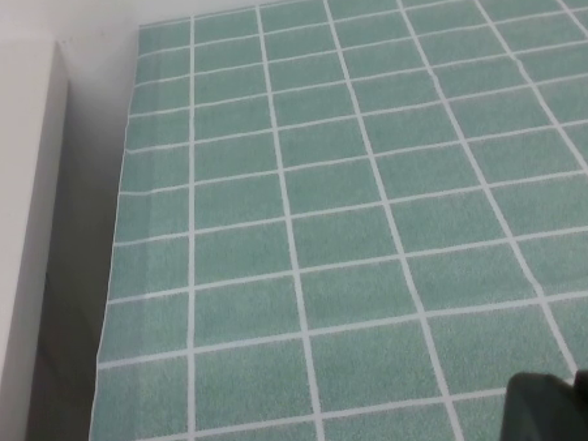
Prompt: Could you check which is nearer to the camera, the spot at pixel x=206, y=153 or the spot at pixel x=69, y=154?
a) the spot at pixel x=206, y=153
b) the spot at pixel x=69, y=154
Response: a

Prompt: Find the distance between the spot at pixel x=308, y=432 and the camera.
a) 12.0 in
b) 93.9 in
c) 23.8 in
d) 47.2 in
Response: a

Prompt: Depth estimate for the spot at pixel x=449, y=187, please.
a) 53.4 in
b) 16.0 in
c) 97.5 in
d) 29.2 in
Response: b

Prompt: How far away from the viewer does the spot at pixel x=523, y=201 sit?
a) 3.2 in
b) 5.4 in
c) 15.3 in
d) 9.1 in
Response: c

